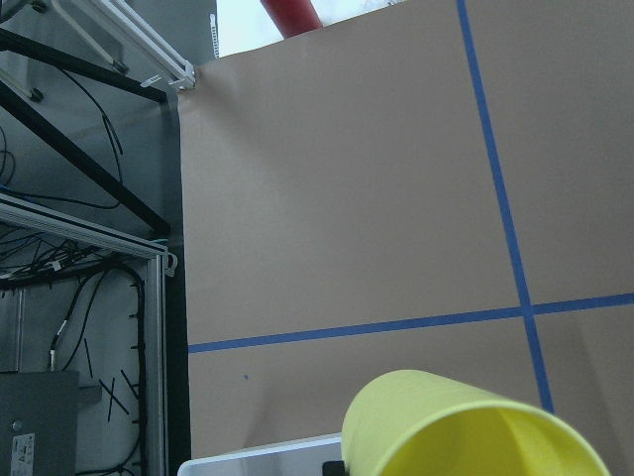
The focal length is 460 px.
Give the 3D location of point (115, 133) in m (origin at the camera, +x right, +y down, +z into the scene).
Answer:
(-0.810, -0.430, 1.847)

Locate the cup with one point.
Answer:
(475,426)

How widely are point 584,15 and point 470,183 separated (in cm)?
22.6

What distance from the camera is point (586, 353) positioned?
0.44 metres

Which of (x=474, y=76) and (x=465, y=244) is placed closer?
(x=465, y=244)

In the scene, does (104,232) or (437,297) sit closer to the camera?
(437,297)

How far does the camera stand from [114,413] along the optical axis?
1.40 meters

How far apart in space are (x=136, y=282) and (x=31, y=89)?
48.15 inches

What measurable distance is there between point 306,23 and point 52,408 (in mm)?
1215

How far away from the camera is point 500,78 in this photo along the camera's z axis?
0.52m

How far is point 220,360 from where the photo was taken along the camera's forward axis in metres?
0.56

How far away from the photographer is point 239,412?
1.773ft

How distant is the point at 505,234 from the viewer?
48.5 centimetres

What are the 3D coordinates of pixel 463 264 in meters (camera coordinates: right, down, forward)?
(0.156, 0.025, 0.493)

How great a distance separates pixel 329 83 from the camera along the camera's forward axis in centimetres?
59.3

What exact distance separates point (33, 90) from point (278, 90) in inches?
76.50

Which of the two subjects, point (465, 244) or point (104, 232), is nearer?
point (465, 244)

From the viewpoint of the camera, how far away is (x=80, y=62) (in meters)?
1.39
